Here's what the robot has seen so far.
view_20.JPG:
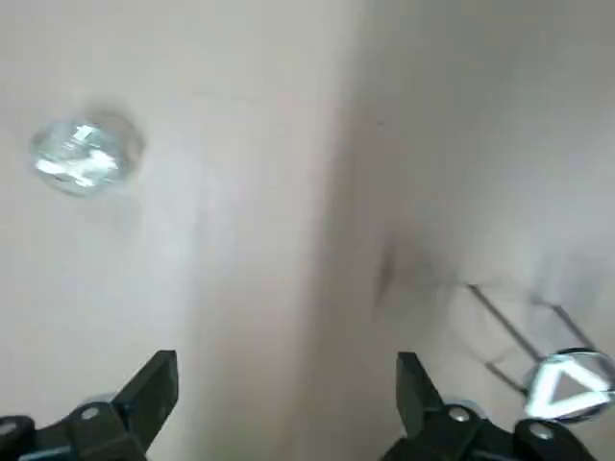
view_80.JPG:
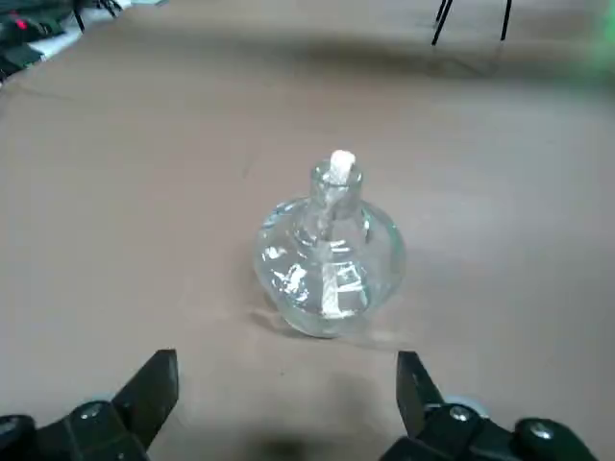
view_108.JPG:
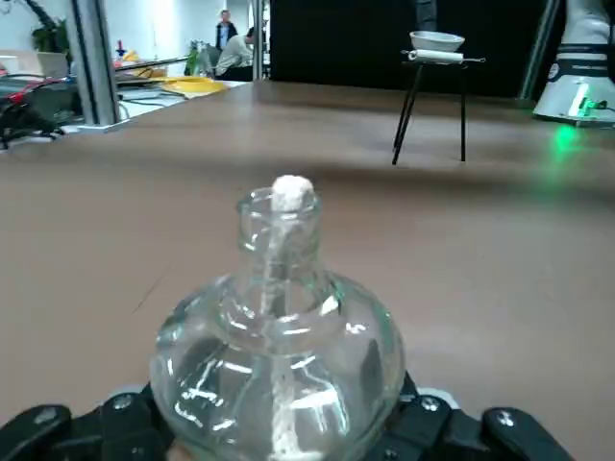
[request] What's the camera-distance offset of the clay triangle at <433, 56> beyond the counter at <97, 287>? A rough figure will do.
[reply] 23 cm
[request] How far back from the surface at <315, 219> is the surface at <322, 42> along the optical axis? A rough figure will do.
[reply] 146 cm
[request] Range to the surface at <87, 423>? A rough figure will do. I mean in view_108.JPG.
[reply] 10 cm
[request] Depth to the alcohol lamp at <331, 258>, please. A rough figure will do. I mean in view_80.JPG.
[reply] 19 cm
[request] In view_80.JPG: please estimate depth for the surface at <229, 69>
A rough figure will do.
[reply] 44 cm
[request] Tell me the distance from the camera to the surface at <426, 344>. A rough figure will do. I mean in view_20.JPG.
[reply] 47 cm
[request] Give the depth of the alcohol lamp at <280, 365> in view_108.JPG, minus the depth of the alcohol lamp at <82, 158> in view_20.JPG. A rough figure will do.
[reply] -30 cm
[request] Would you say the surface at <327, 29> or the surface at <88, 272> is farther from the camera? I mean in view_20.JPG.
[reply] the surface at <88, 272>
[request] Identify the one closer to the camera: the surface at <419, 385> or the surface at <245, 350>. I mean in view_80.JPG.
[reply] the surface at <419, 385>
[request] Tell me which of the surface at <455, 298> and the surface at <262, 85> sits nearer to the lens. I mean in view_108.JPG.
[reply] the surface at <455, 298>
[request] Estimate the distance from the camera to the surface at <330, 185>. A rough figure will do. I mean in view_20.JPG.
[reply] 41 cm
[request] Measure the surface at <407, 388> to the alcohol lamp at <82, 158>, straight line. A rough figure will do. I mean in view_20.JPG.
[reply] 42 cm
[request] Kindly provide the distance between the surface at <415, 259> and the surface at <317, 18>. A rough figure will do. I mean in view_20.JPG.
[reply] 28 cm
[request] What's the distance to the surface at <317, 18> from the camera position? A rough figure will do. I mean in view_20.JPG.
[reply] 37 cm
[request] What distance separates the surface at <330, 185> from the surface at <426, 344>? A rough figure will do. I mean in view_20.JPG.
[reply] 23 cm
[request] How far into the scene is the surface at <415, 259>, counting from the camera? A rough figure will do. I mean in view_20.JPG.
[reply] 43 cm
